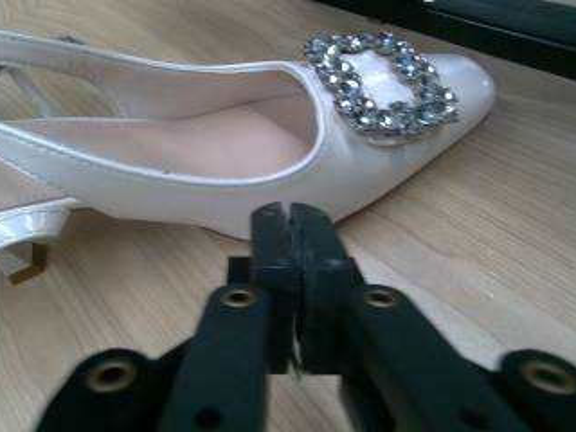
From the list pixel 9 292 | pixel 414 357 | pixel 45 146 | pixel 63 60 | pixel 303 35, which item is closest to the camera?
pixel 414 357

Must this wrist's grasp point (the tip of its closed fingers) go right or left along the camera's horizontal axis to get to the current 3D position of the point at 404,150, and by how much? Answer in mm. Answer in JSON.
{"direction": "right", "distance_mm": 42}

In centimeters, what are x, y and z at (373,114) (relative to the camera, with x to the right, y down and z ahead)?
(2.8, -3.3, 13.1)

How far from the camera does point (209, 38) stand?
241mm

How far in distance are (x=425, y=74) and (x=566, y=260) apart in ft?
0.251

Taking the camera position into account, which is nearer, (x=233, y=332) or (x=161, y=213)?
(x=233, y=332)

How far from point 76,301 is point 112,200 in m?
0.059

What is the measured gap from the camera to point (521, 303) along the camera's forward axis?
13.1 cm

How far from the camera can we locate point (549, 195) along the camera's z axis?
149mm

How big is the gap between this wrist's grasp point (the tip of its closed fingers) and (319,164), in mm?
24

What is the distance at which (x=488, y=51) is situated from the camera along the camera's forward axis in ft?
0.628

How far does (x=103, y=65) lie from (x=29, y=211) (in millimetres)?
58

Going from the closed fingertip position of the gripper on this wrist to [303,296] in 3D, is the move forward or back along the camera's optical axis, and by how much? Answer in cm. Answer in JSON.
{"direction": "back", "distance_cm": 3.4}

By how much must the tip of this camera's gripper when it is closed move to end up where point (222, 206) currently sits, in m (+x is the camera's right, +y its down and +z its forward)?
(-0.019, -0.009, 0.006)

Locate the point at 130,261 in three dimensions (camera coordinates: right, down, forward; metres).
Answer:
(-0.067, 0.020, 0.162)

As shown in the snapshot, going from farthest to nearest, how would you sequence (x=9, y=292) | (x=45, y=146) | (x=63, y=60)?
(x=9, y=292), (x=63, y=60), (x=45, y=146)

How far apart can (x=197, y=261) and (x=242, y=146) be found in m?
0.051

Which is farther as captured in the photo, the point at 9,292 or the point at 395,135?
the point at 9,292

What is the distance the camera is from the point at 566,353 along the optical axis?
4.78 inches

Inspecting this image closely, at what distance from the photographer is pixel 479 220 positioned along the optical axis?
0.486 ft

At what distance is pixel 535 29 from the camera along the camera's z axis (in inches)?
7.05

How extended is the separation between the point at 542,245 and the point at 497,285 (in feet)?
0.072

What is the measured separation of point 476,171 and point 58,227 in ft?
0.526

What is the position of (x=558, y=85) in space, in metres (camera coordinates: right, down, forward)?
(0.115, -0.056, 0.175)

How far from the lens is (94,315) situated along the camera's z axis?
0.151 metres

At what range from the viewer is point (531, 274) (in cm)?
13.5

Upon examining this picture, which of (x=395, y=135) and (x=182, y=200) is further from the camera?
(x=395, y=135)
